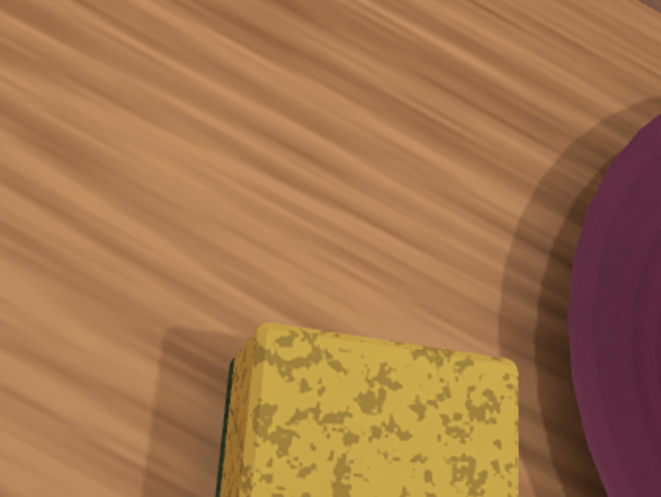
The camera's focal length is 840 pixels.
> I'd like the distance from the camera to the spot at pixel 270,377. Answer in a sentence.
From the look of it, the spot at pixel 270,377 is 17.0 centimetres from the camera.
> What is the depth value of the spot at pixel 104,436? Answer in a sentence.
The z-distance from the camera to the spot at pixel 104,436 is 19.0 centimetres.
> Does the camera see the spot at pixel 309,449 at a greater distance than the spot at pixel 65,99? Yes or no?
no
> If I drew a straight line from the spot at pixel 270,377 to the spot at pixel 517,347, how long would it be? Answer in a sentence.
The spot at pixel 270,377 and the spot at pixel 517,347 are 8.5 centimetres apart.
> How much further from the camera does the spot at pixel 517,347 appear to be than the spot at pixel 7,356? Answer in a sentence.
Relative to the camera, the spot at pixel 517,347 is deeper than the spot at pixel 7,356 by 3.9 centimetres.
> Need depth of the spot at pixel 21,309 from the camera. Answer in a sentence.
The distance from the camera to the spot at pixel 21,309 is 19.4 centimetres.
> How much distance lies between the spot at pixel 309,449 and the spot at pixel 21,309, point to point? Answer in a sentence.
Going straight from the spot at pixel 309,449 to the spot at pixel 21,309 covers 7.9 centimetres.
